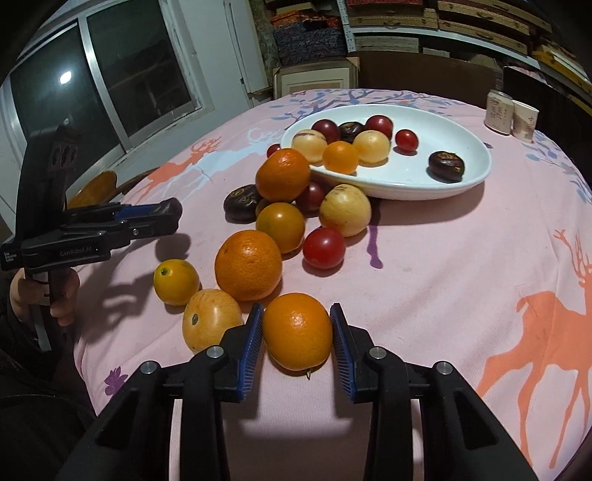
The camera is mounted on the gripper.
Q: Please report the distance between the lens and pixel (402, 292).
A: 13.5 centimetres
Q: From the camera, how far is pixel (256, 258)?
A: 13.1 centimetres
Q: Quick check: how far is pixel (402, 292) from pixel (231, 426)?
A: 13.3 centimetres
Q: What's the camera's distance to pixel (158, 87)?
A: 92.7 centimetres
